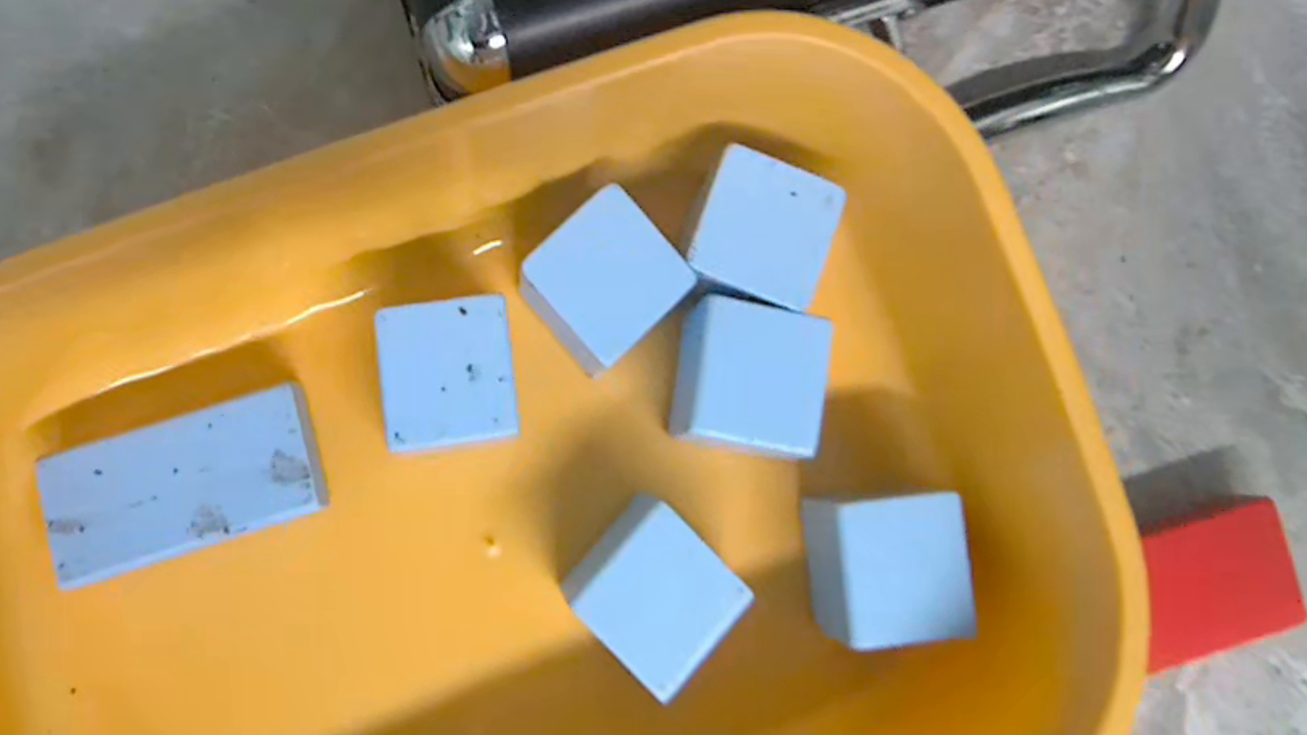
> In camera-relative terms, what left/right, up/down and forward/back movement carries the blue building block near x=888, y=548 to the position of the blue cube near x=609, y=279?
6 centimeters to the left / 6 centimeters up / 0 centimeters forward
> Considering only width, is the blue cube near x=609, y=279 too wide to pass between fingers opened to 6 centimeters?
nope
